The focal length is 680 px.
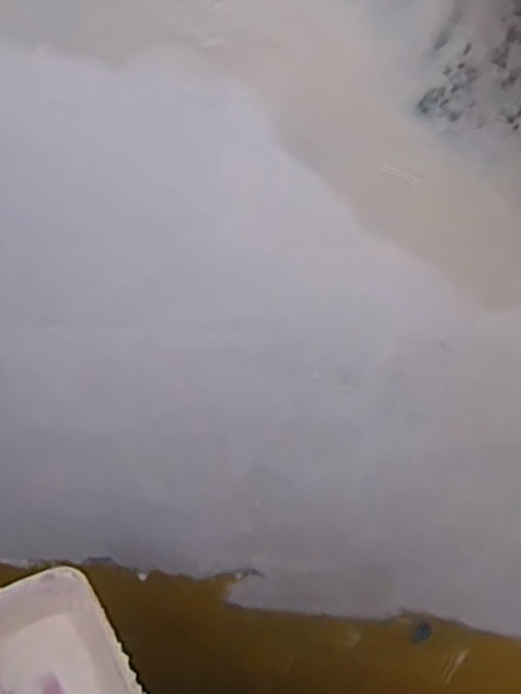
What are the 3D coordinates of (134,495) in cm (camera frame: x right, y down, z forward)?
(-14.4, 16.5, 80.5)

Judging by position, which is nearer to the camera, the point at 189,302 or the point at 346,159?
the point at 346,159

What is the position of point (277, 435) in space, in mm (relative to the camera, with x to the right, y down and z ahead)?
(18, 83, 672)

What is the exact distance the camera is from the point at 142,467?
76.2cm

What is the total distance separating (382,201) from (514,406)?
0.952 ft

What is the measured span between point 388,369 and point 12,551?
0.59m

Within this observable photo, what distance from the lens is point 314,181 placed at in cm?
43.1

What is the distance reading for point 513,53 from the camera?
36.0 centimetres

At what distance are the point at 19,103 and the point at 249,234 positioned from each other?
0.17 meters

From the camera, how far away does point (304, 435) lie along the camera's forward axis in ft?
2.19

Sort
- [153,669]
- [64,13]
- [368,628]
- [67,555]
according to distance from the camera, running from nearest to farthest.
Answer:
1. [64,13]
2. [67,555]
3. [368,628]
4. [153,669]

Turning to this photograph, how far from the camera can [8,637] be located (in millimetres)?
624

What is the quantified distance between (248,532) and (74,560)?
0.24 metres

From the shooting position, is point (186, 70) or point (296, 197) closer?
point (186, 70)

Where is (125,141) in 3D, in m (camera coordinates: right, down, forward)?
(-0.083, -0.128, 0.413)

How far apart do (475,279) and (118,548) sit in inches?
23.41

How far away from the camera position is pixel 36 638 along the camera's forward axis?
62.7 centimetres

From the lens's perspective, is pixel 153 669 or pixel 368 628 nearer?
pixel 368 628

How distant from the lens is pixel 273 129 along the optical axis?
404mm

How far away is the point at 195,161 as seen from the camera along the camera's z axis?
1.385ft

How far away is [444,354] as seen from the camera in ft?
1.86

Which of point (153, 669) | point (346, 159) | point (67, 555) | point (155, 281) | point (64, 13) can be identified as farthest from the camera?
point (153, 669)

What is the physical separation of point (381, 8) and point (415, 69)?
0.04 meters
